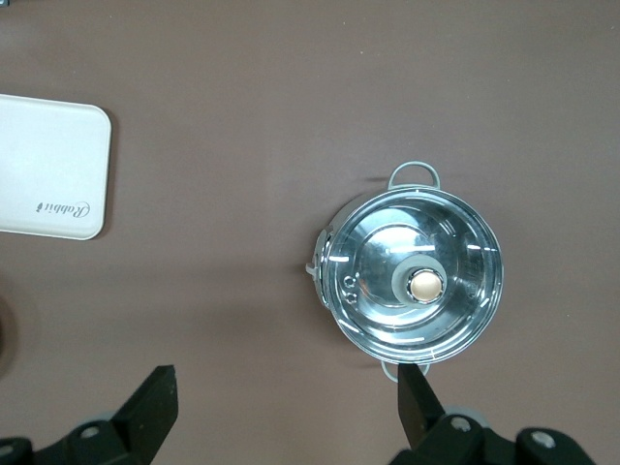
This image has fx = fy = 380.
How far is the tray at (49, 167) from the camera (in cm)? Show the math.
True span: about 22.3 cm
Opposite edges: (45, 236), (57, 101)
Span in the image = sqrt((57 - 45)^2 + (236 - 101)^2) = 136 px
Distance = focal length * true span / span in the image = 380 * 22.3 / 136 = 62.3 cm
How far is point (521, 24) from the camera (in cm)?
60.8
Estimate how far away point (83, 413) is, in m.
0.643
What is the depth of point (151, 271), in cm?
62.9
